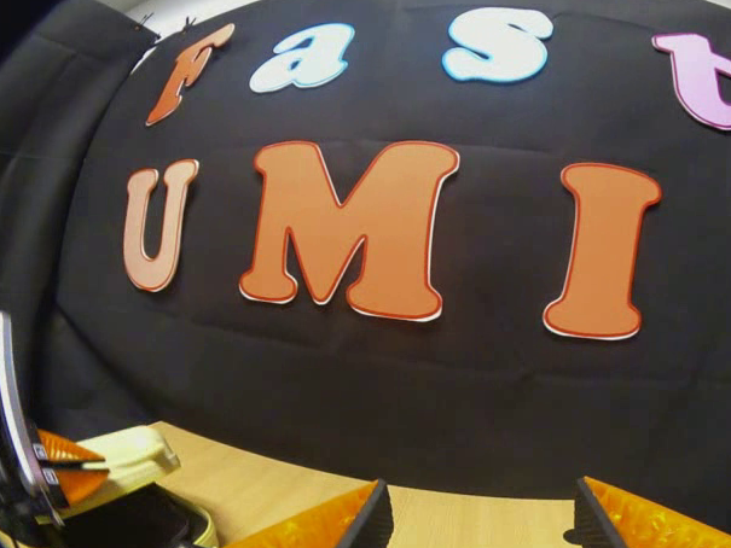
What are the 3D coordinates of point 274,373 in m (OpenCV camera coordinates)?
(-0.166, 0.188, 0.646)

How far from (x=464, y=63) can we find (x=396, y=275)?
421 mm

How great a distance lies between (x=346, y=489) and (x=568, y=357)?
47.2cm

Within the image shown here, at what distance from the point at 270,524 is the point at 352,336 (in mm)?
378

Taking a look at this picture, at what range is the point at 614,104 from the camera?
0.45 metres

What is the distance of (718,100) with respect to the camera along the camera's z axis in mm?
375

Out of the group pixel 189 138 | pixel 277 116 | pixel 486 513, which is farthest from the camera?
pixel 189 138

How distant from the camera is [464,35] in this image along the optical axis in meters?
0.56

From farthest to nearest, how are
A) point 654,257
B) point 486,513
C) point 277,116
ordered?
point 277,116 → point 486,513 → point 654,257

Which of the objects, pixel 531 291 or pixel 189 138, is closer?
pixel 531 291

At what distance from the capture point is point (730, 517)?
33.1cm

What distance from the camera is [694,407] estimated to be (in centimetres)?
40.2

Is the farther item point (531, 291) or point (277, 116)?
point (277, 116)

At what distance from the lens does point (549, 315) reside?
48.8 cm

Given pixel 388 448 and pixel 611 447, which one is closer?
pixel 611 447

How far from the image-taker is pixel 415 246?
54.9 centimetres

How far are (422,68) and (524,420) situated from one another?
0.68 metres

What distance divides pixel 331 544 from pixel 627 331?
0.53 metres

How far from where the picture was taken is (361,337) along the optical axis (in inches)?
23.01

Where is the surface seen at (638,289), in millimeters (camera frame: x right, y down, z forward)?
(377, 16, 442)

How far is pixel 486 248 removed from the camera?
518 millimetres

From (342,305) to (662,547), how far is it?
548 mm

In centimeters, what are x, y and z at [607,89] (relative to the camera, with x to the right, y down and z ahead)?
(34.4, -34.9, 45.7)
